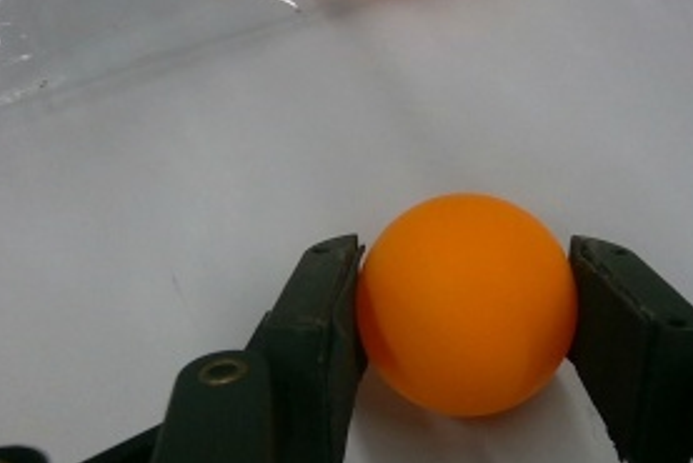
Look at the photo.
- I'm wondering whether the orange ball is less wide than 3 in. Return JSON.
- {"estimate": true}
- From the camera, how far is the orange ball, in inches? Return JSON.
- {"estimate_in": 2.8}
